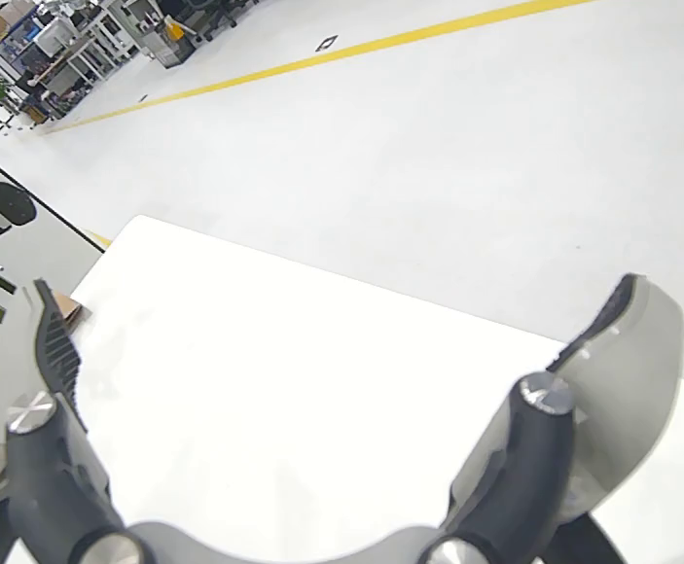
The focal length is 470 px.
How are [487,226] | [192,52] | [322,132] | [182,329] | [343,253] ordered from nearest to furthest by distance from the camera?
[182,329]
[487,226]
[343,253]
[322,132]
[192,52]

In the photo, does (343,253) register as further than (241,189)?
No

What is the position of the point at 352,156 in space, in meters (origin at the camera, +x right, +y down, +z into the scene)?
(0.029, -0.488, 1.764)

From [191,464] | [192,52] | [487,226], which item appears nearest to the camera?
[191,464]

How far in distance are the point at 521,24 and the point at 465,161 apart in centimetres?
71.8

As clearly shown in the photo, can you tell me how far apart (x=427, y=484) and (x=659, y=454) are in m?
0.129

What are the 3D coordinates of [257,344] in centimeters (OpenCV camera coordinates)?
(-8.7, 6.2, 45.9)

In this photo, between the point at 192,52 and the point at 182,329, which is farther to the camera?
the point at 192,52

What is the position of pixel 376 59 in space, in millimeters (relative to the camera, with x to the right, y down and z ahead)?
(153, -1063, 2145)

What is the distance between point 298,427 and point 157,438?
0.584ft

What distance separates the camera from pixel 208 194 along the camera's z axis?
223.2 cm

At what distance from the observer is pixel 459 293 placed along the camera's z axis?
114.6 centimetres

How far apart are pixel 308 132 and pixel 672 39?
4.486ft

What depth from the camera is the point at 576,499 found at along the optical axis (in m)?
0.078

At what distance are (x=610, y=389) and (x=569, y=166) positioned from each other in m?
1.277

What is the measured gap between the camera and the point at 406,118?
5.676 feet

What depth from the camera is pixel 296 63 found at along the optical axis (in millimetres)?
2637

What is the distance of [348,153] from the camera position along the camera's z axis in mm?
1787

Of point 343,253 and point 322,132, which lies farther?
point 322,132

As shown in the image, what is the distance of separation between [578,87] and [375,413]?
4.489 feet

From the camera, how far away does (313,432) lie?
1.210 feet

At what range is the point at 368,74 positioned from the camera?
6.878 ft

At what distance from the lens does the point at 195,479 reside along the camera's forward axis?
40.6 centimetres
